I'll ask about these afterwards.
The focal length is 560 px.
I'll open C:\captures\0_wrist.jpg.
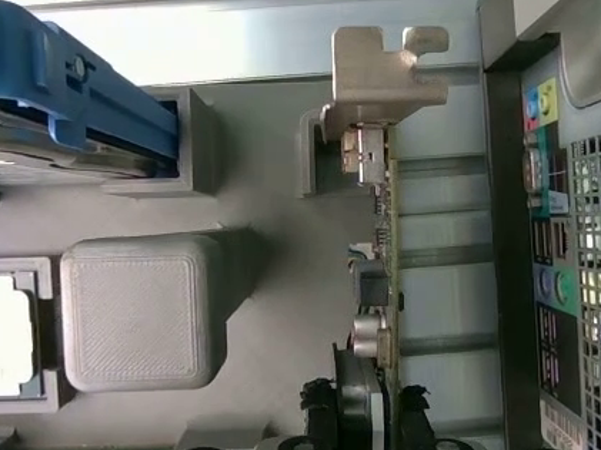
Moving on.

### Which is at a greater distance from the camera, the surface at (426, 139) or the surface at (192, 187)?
The more distant is the surface at (426, 139).

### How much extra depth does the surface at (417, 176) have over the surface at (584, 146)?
The surface at (417, 176) is farther by 0.070 meters.

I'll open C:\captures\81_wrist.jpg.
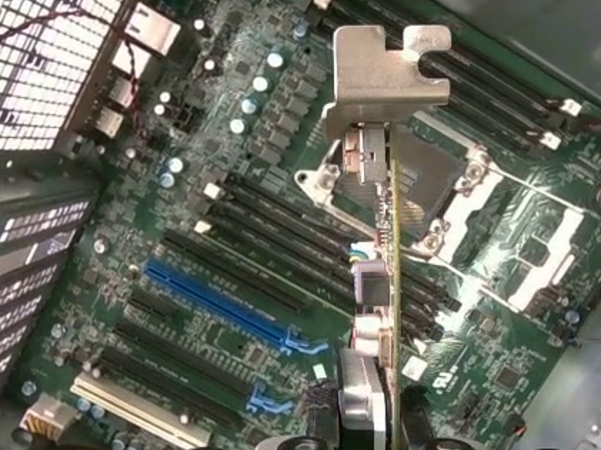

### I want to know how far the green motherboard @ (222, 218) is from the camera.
Roughly 0.317 meters from the viewpoint.

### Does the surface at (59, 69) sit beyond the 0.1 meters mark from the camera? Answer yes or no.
yes

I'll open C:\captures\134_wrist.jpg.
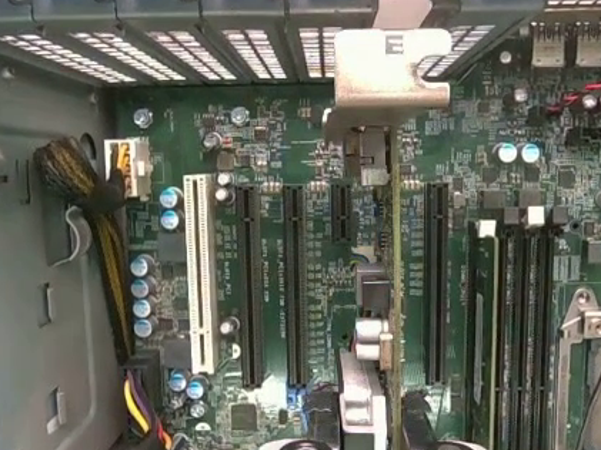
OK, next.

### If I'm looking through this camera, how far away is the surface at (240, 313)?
0.251 meters or so.

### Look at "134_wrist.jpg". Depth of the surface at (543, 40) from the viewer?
About 0.220 meters.

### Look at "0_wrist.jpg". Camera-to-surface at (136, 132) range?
The surface at (136, 132) sits about 0.166 meters away.

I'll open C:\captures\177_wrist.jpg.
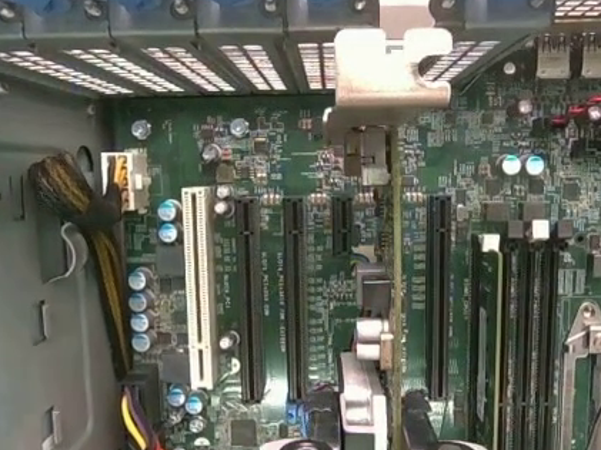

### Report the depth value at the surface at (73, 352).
0.216 meters.

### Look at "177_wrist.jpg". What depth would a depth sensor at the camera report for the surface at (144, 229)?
0.247 meters or so.

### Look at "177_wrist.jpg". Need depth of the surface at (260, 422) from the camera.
The surface at (260, 422) sits about 0.252 meters away.

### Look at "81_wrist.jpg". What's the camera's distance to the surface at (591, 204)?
It's 0.316 meters away.

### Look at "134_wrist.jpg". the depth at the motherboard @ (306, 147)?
I'd estimate 0.245 meters.

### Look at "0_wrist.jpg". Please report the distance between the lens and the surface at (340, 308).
It's about 0.245 meters away.

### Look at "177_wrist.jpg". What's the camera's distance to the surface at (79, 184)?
The depth is 0.180 meters.

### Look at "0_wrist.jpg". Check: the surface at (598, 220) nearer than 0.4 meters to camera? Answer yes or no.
yes

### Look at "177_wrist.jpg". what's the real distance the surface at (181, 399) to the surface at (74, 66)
approx 0.146 meters

